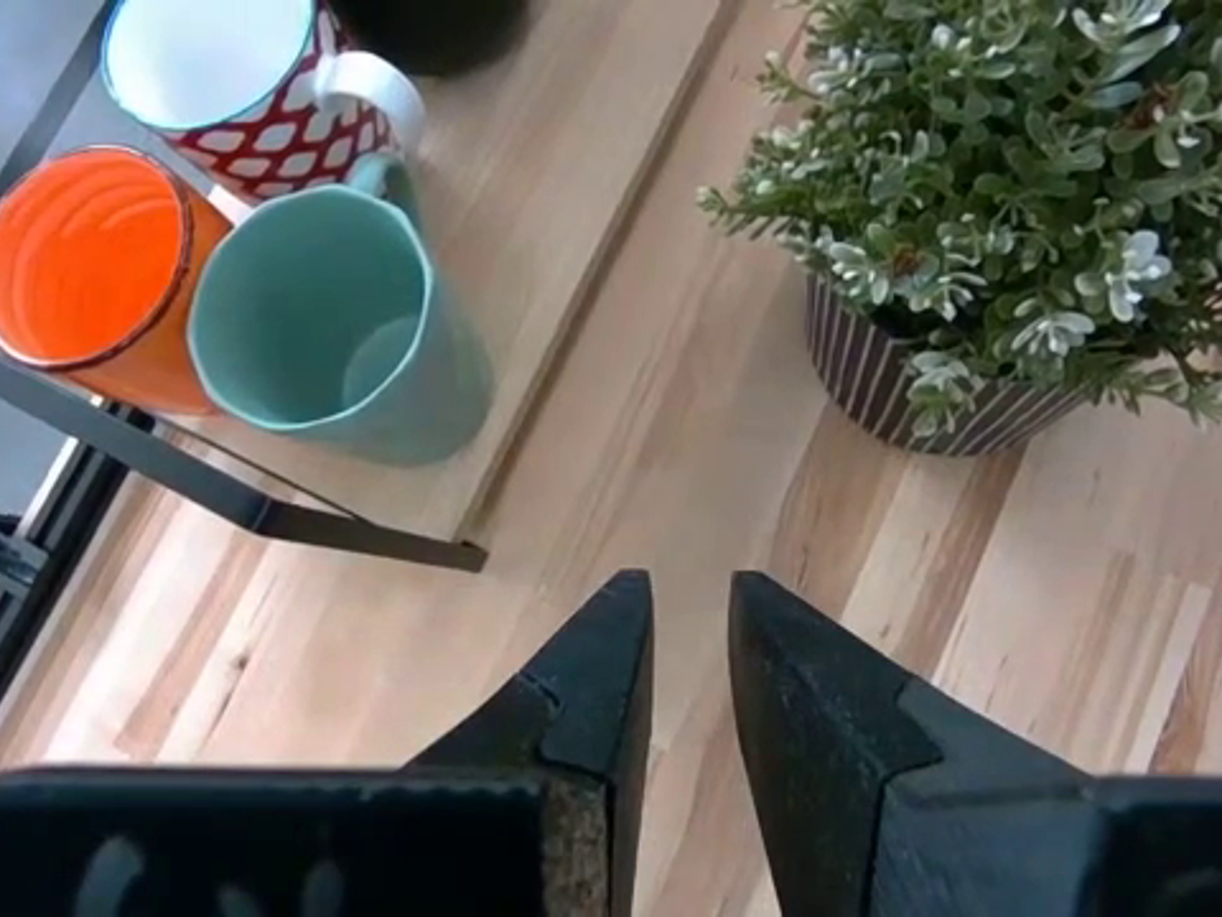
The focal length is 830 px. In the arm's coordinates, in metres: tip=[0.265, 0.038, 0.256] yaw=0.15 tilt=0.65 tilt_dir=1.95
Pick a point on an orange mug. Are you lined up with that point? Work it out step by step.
Orange mug: pixel (100, 238)
Spot straight below the gripper: (754, 674)
Error right in the image ~ -0.233 m
Error up in the image ~ 0.156 m
Image right, in the arm's axes = (cos(yaw), sin(yaw)) = (cos(0.15), sin(0.15)) = (0.989, 0.149)
Image up, in the arm's axes = (-sin(yaw), cos(yaw)) = (-0.149, 0.989)
Move = error right * image right + error up * image up = -0.233 * (0.989, 0.149) + 0.156 * (-0.149, 0.989) = (-0.254, 0.120) m
Goal = tip + move = (0.265, 0.038) + (-0.254, 0.120) = (0.011, 0.158) m
Length of the move = sqrt((-0.254)**2 + 0.120**2) = 0.281 m
Lined up (within 0.02 m)? 0.281 >= 0.02, so no
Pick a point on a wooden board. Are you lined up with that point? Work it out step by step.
Wooden board: pixel (1146, 582)
Spot straight below the gripper: (754, 674)
Error right in the image ~ 0.165 m
Error up in the image ~ 0.037 m
Image right, in the arm's axes = (cos(yaw), sin(yaw)) = (cos(0.15), sin(0.15)) = (0.989, 0.149)
Image up, in the arm's axes = (-sin(yaw), cos(yaw)) = (-0.149, 0.989)
Move = error right * image right + error up * image up = 0.165 * (0.989, 0.149) + 0.037 * (-0.149, 0.989) = (0.158, 0.061) m
Goal = tip + move = (0.265, 0.038) + (0.158, 0.061) = (0.423, 0.099) m
Length of the move = sqrt(0.158**2 + 0.061**2) = 0.169 m
Lined up (within 0.02 m)? 0.169 >= 0.02, so no
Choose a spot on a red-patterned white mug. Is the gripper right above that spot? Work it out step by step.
Red-patterned white mug: pixel (243, 77)
Spot straight below the gripper: (754, 674)
Error right in the image ~ -0.168 m
Error up in the image ~ 0.201 m
Image right, in the arm's axes = (cos(yaw), sin(yaw)) = (cos(0.15), sin(0.15)) = (0.989, 0.149)
Image up, in the arm's axes = (-sin(yaw), cos(yaw)) = (-0.149, 0.989)
Move = error right * image right + error up * image up = -0.168 * (0.989, 0.149) + 0.201 * (-0.149, 0.989) = (-0.196, 0.174) m
Goal = tip + move = (0.265, 0.038) + (-0.196, 0.174) = (0.069, 0.212) m
Length of the move = sqrt((-0.196)**2 + 0.174**2) = 0.262 m
Lined up (within 0.02 m)? 0.262 >= 0.02, so no
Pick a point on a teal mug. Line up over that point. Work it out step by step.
Teal mug: pixel (332, 342)
Spot straight below the gripper: (754, 674)
Error right in the image ~ -0.170 m
Error up in the image ~ 0.135 m
Image right, in the arm's axes = (cos(yaw), sin(yaw)) = (cos(0.15), sin(0.15)) = (0.989, 0.149)
Image up, in the arm's axes = (-sin(yaw), cos(yaw)) = (-0.149, 0.989)
Move = error right * image right + error up * image up = -0.170 * (0.989, 0.149) + 0.135 * (-0.149, 0.989) = (-0.188, 0.108) m
Goal = tip + move = (0.265, 0.038) + (-0.188, 0.108) = (0.077, 0.146) m
Length of the move = sqrt((-0.188)**2 + 0.108**2) = 0.217 m
Lined up before the move (within 0.02 m)? 0.217 >= 0.02, so no
